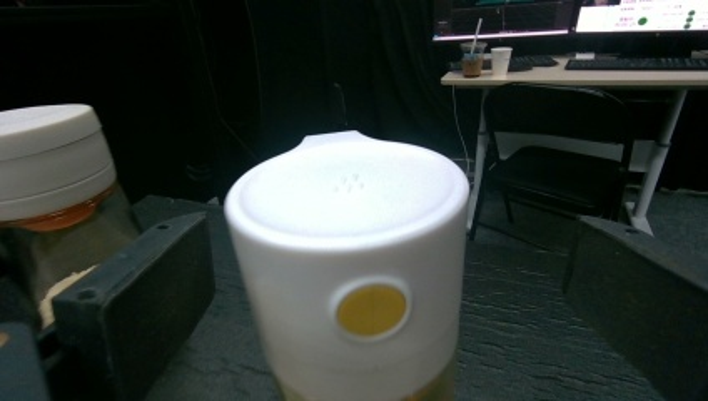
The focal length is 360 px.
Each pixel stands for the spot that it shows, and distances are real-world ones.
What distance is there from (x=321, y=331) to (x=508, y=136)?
1.713m

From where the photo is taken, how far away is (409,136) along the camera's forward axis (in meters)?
2.344

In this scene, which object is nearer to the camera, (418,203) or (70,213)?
(418,203)

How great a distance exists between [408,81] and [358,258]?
2.296 metres

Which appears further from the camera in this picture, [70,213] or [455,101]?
[455,101]

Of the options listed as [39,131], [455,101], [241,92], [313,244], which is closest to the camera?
[313,244]

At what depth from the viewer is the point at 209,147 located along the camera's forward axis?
1490mm

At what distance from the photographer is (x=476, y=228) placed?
1741 mm

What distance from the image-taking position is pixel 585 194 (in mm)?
1154

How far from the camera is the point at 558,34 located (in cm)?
170.4

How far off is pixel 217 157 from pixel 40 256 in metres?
1.404

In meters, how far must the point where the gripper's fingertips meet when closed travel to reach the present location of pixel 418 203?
0.029

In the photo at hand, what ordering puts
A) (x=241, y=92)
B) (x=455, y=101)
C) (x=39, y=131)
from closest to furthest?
(x=39, y=131), (x=241, y=92), (x=455, y=101)

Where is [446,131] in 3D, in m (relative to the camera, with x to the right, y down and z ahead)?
(0.573, -0.427, 2.243)

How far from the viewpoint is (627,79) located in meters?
1.355

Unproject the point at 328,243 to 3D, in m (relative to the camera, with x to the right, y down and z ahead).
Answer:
(-0.005, 0.009, 0.074)

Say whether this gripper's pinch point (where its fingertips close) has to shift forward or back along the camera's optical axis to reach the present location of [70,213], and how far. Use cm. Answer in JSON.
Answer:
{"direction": "forward", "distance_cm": 5.1}

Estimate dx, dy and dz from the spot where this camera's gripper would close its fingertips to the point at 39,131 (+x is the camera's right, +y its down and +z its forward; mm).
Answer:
(-139, -35, 37)

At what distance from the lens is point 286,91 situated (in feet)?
5.544

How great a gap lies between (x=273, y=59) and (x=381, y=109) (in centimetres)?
89.9

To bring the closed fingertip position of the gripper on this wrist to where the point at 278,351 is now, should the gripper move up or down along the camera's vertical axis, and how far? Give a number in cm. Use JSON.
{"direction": "down", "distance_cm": 3.2}

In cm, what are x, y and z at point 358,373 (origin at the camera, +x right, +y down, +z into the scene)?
(0.1, 4.1, 8.5)

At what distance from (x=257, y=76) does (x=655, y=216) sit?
2034 millimetres

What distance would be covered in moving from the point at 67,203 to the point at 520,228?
1901 millimetres

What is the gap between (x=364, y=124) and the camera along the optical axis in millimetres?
2210

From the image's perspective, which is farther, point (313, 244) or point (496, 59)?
point (496, 59)

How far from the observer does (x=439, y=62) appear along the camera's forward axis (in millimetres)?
2118
